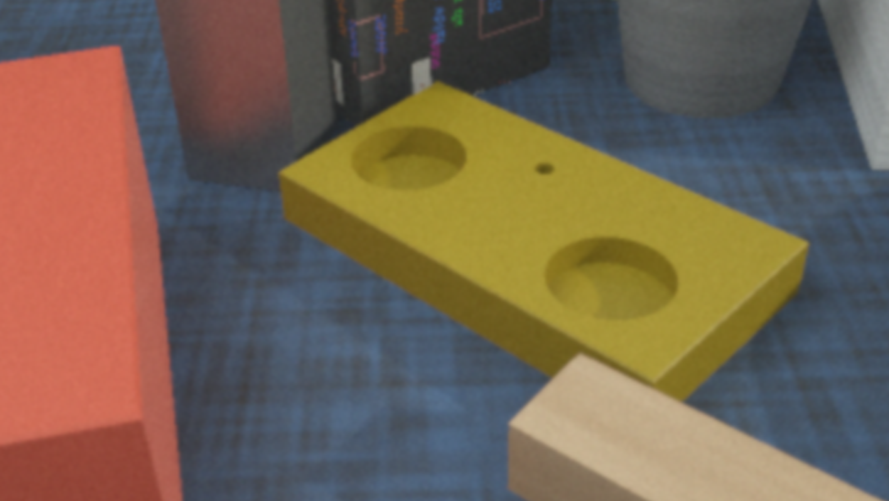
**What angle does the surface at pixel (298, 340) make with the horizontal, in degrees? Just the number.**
0

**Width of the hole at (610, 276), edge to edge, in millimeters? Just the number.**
32

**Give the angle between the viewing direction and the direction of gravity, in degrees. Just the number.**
52

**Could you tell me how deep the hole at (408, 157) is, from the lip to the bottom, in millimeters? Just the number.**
10

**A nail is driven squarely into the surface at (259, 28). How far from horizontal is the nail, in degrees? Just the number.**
0

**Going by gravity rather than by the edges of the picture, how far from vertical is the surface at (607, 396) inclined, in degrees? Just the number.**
90

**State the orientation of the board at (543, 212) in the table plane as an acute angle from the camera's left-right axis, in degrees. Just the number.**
42

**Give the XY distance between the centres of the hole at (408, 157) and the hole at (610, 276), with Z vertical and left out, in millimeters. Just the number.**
74

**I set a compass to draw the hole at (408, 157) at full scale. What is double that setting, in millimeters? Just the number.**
33

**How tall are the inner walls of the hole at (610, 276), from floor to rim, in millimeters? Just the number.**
8

